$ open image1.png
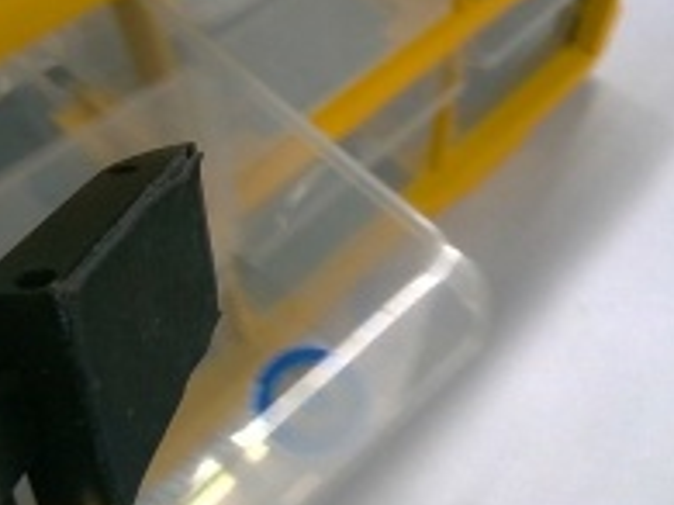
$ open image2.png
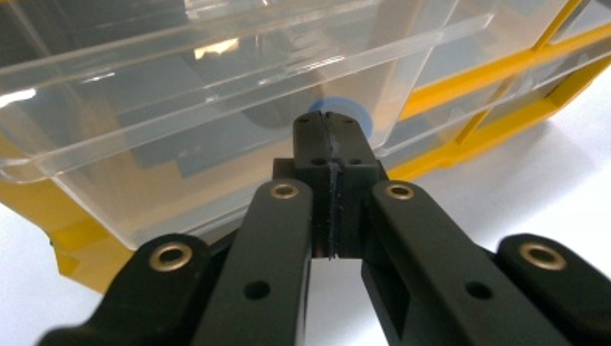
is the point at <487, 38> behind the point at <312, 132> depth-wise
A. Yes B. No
A

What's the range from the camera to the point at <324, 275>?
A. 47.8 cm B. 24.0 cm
B

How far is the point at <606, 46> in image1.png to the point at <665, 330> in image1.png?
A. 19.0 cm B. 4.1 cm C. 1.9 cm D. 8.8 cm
A

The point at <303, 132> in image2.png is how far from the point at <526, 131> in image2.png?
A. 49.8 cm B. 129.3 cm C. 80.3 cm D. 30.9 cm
D

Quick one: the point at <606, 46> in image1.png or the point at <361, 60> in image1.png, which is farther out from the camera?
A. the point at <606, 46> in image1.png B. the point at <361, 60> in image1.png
A

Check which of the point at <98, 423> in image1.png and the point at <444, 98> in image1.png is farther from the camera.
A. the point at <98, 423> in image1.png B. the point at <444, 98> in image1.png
B

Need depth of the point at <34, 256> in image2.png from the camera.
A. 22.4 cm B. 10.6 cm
A

